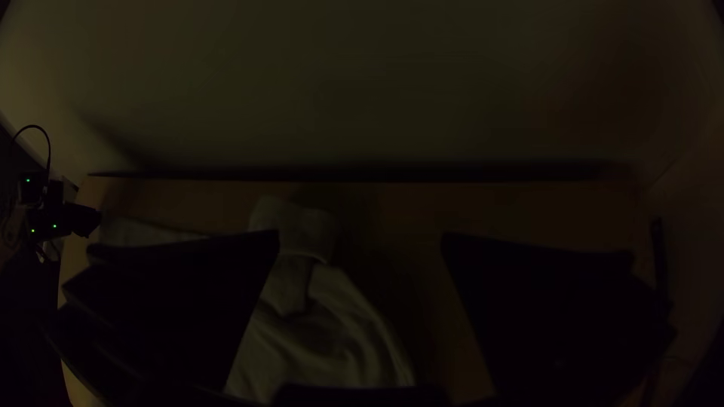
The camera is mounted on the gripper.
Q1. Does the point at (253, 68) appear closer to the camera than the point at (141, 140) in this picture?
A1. yes

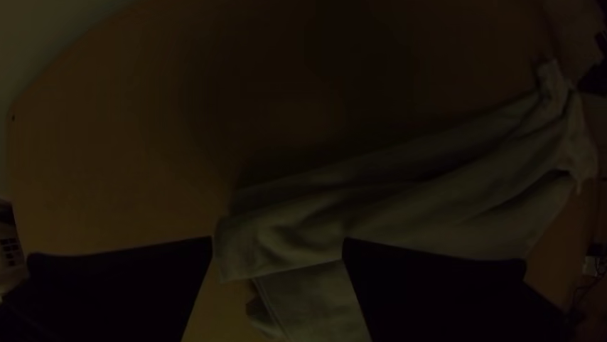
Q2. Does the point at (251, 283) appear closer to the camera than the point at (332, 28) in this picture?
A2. yes

